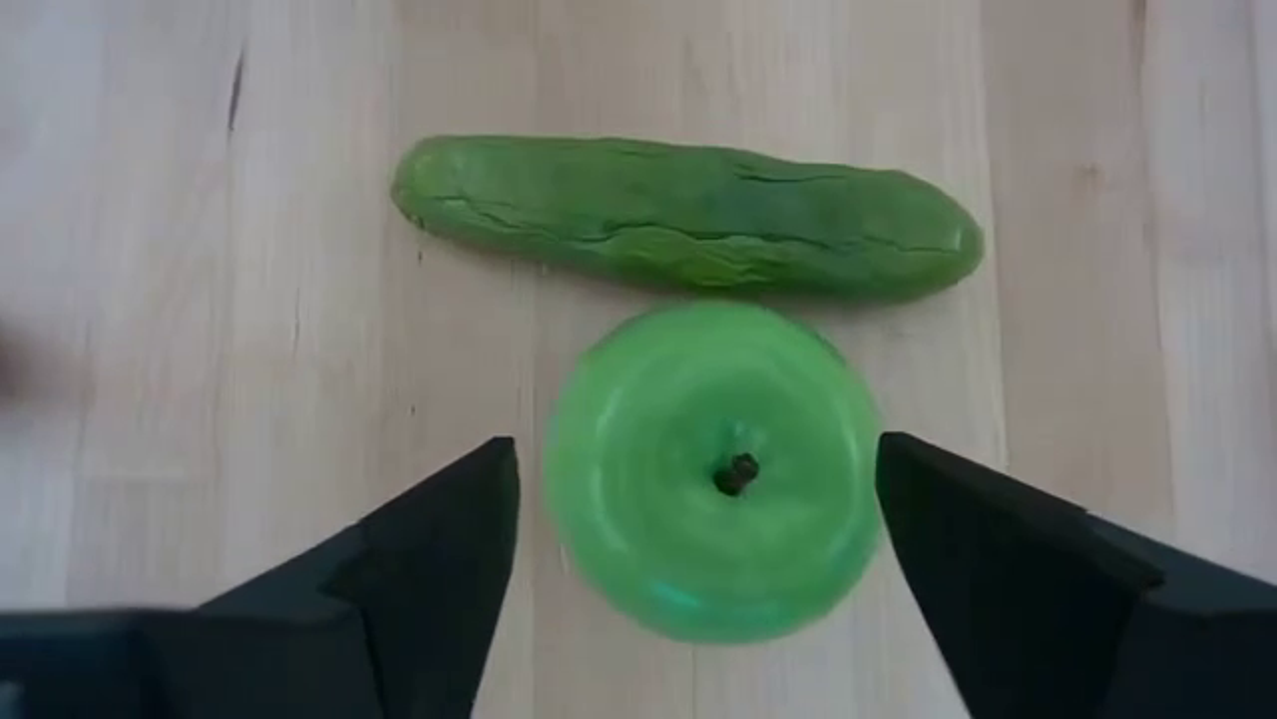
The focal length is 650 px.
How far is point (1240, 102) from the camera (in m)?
0.194
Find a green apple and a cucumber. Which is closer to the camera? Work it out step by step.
Green apple: at (711, 448), depth ~ 12.9 cm
Cucumber: at (699, 218), depth ~ 16.3 cm
Comparison: 12.9 < 16.3
Closer: green apple
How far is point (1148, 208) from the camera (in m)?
0.192
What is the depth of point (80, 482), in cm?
19.6
